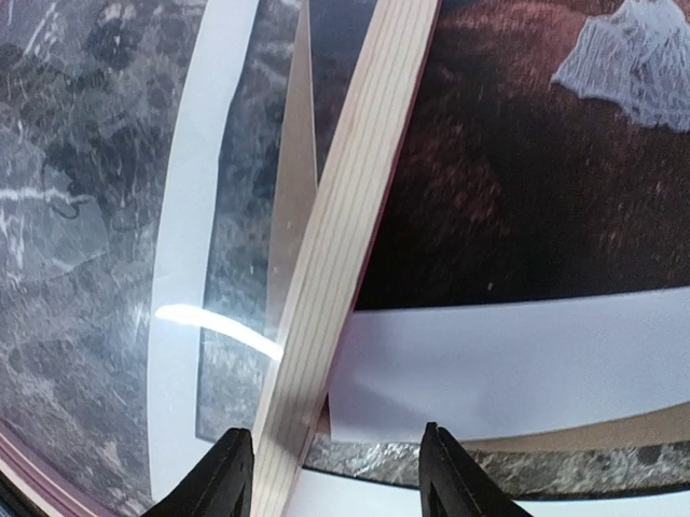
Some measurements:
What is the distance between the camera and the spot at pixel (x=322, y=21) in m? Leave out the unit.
0.117

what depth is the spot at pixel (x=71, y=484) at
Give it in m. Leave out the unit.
0.153

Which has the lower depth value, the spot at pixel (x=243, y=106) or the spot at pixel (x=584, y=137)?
spot at pixel (x=584, y=137)

